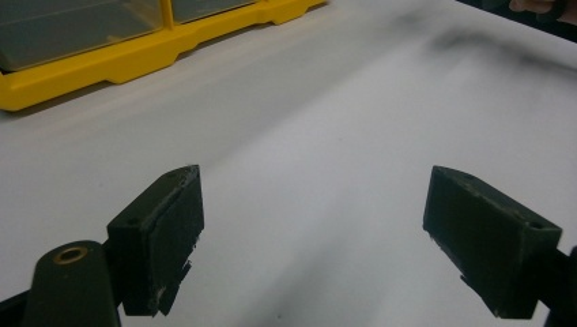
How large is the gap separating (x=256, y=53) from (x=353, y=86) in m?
0.10

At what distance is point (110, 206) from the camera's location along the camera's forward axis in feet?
0.55

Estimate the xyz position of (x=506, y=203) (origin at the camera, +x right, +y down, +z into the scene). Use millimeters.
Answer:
(52, 10, 70)

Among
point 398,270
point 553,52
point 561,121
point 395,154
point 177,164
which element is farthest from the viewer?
point 553,52

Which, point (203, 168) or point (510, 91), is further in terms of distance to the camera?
point (510, 91)

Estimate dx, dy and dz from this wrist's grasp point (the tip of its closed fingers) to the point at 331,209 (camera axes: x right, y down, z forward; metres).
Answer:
(0.018, 0.022, 0.077)

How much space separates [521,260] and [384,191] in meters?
0.14

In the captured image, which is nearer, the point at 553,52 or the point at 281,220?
the point at 281,220

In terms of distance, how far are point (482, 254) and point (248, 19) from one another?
0.30 m

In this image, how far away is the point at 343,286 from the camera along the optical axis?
0.16 m

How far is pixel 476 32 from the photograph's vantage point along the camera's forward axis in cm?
42.4

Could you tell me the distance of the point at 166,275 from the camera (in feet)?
0.24

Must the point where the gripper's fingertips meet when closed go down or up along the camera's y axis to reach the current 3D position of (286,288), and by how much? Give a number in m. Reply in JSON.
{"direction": "down", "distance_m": 0.058}

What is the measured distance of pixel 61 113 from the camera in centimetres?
20.7

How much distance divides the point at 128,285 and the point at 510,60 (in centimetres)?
47.6

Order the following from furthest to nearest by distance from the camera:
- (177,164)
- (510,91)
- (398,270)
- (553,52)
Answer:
(553,52), (510,91), (177,164), (398,270)

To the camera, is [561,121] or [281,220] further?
[561,121]

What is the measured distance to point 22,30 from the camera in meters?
0.18

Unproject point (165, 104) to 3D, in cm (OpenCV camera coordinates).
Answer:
(-9.6, -4.6, 22.9)

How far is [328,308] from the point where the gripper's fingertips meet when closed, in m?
0.08

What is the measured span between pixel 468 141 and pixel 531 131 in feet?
0.26

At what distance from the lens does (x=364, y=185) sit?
0.680 feet

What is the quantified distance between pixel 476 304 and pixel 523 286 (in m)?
0.12

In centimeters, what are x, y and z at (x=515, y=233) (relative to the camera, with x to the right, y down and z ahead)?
(5.0, 1.5, 6.4)

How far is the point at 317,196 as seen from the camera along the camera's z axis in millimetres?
195

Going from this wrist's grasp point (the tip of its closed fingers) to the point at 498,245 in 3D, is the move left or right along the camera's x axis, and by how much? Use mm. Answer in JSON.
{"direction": "right", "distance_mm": 39}

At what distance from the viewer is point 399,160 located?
0.752 ft
